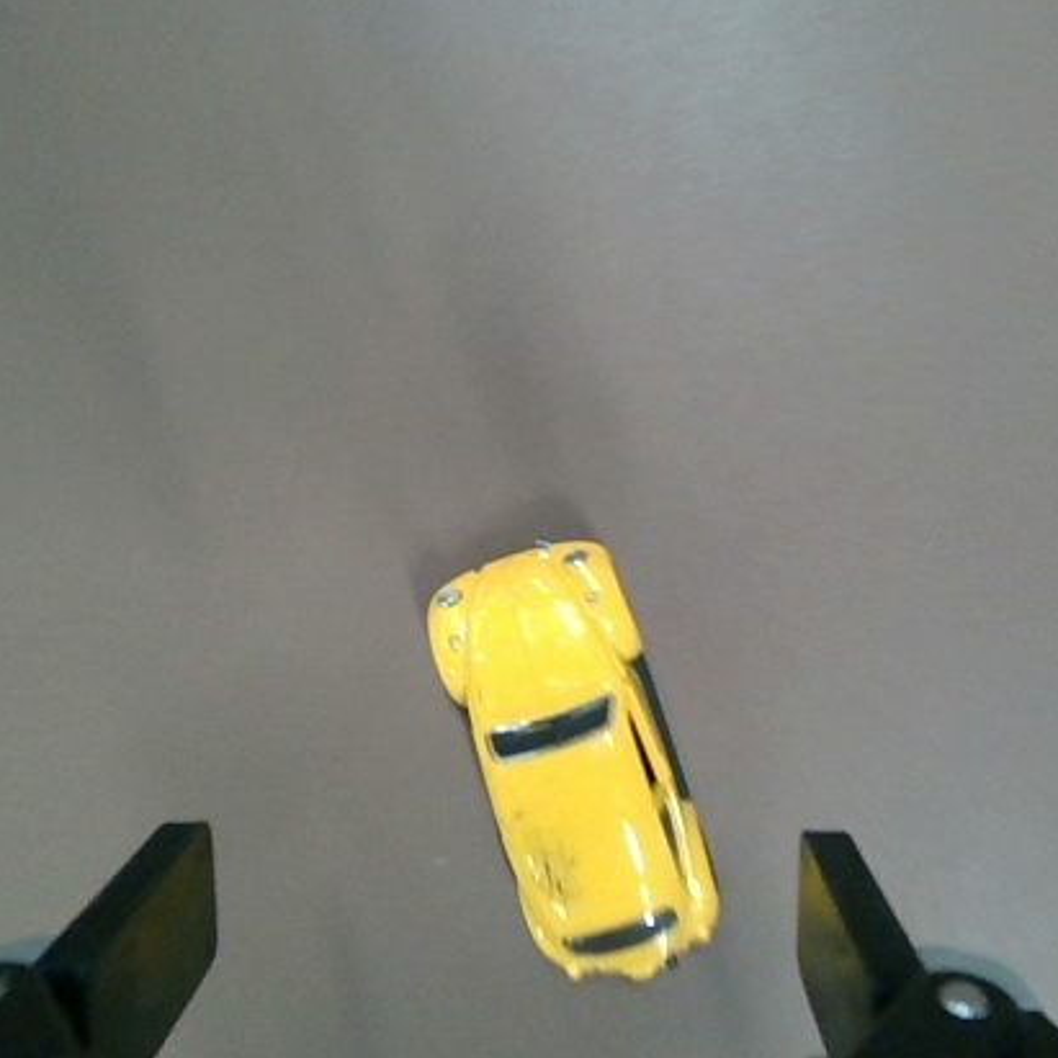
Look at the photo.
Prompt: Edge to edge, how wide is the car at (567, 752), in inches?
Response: 1.6 inches

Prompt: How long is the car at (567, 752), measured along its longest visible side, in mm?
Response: 99 millimetres

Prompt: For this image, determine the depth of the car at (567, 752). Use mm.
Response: 213 millimetres

